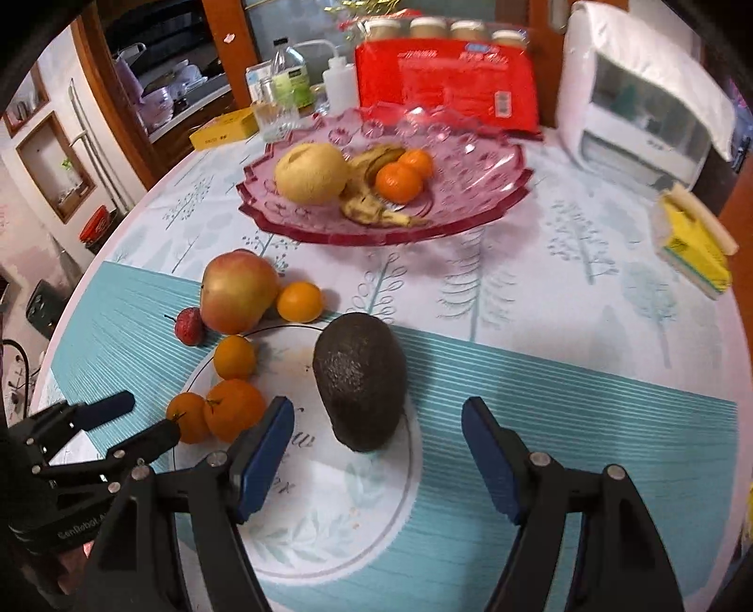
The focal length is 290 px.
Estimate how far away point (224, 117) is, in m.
0.471
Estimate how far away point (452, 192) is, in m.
0.269
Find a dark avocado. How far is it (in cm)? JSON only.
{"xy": [360, 377], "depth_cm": 14.7}
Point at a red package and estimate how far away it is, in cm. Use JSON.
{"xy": [447, 80], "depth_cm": 29.5}
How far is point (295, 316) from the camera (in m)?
0.210
